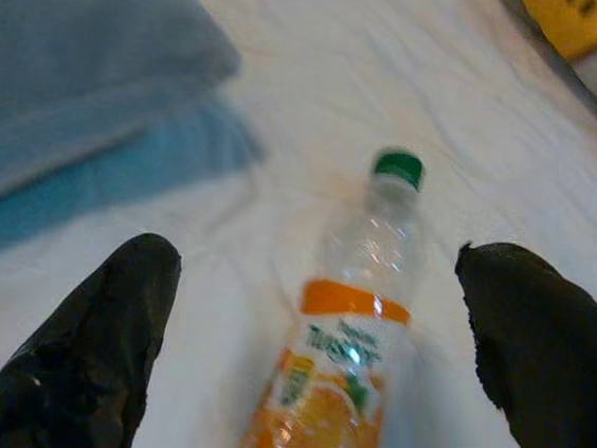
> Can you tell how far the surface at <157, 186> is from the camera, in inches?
approx. 10.5 inches
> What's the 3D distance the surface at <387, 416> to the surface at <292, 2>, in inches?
approx. 12.8 inches
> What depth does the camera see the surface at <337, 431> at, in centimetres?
approx. 16.3 centimetres
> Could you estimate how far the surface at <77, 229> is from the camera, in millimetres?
approx. 249 millimetres
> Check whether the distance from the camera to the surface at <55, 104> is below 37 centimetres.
yes
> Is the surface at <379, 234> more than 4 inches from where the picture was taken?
yes
